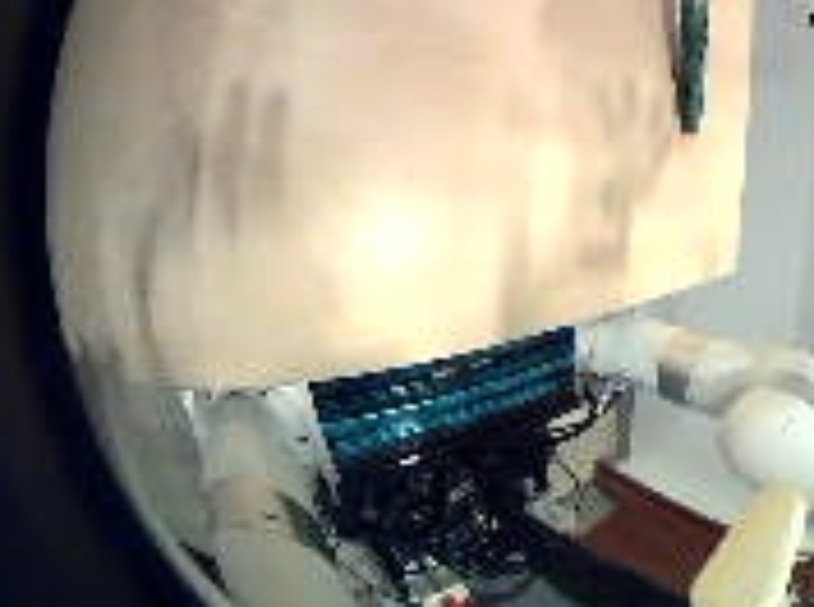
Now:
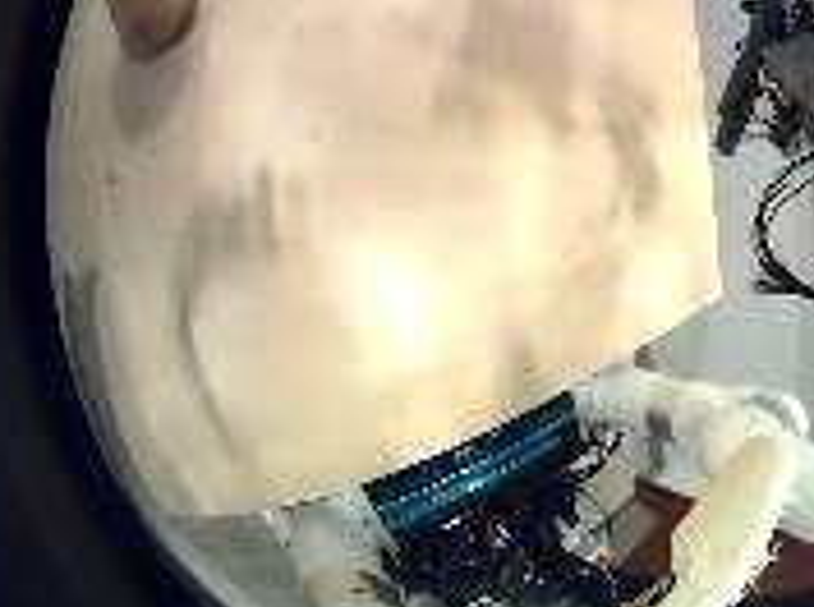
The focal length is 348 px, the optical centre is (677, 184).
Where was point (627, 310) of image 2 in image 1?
[650, 253]
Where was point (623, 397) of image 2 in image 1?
[632, 349]
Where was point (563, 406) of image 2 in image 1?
[561, 346]
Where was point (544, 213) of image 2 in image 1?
[593, 119]
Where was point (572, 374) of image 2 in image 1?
[584, 307]
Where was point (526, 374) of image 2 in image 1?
[536, 291]
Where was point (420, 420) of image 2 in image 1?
[401, 315]
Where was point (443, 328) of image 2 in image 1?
[459, 207]
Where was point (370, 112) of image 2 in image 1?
out of view
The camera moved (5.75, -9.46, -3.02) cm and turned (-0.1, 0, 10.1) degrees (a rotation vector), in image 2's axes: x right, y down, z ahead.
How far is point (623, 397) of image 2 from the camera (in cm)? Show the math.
Same point in image 1: (632, 349)
Lens distortion: too large to triangulate
Depth by eye ~ 44.6 cm
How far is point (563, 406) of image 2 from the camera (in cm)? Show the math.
Same point in image 1: (561, 346)
Lens distortion: too large to triangulate
Depth by eye ~ 44.5 cm
